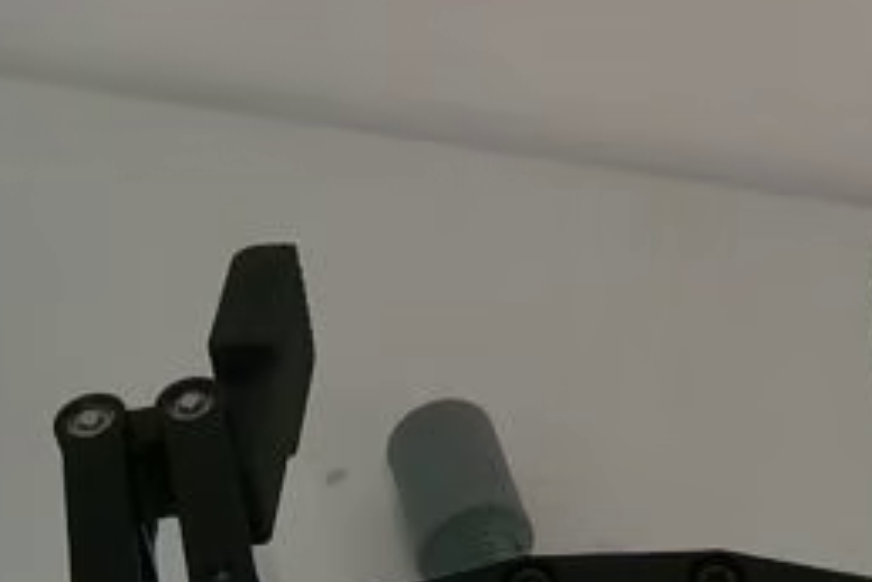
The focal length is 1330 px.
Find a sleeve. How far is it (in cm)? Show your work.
Position in the image: (449, 489)
Endpoints: (398, 501), (508, 469)
Size in pixels = sqrt((508 - 398)^2 + (501 - 469)^2) = 115 px
Real size: about 2.6 cm
Depth = focal length * real size / size in pixels = 1330 * 2.6 / 115 = 30.1 cm
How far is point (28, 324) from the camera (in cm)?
37.6
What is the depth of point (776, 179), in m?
0.45
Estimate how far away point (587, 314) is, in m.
0.39
